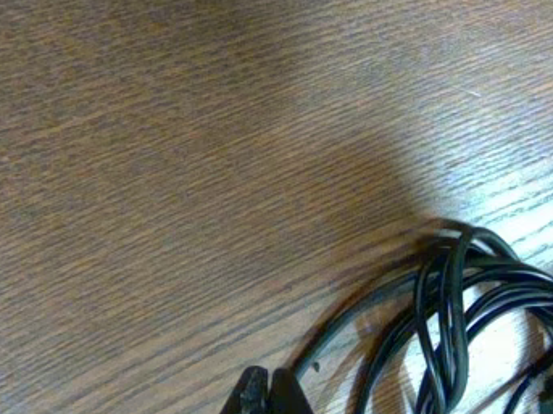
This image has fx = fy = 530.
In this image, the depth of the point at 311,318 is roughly 17.6 cm.
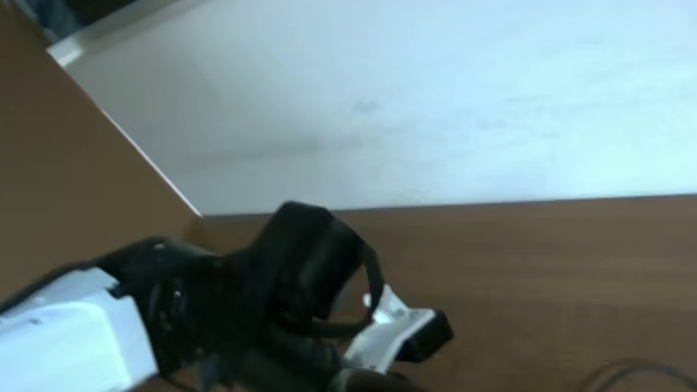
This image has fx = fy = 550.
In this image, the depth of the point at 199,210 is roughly 108.4 cm.
